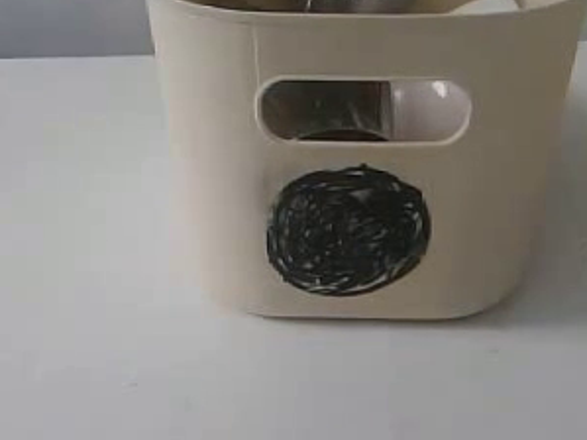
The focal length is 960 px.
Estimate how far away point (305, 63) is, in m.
0.327
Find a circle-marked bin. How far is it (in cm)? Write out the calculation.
Location: (405, 230)
Edge pixels: (165, 99), (564, 99)
Size in the image = 564 - 165 = 399 px
Real size ≈ 14.8 cm
Distance from the camera = focal length * real size / size in the image = 960 * 14.8 / 399 = 35.6 cm
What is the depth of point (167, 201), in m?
0.522
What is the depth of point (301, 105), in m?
0.386
